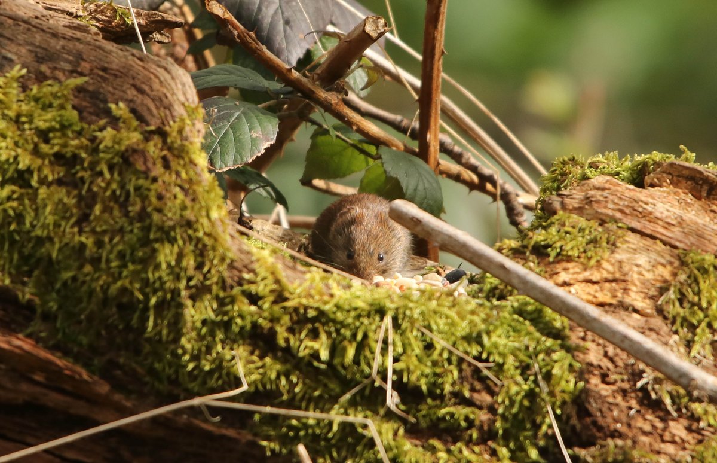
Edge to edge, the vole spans 41 mm.
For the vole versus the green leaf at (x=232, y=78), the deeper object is the vole.
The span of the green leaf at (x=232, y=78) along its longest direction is 39 mm.
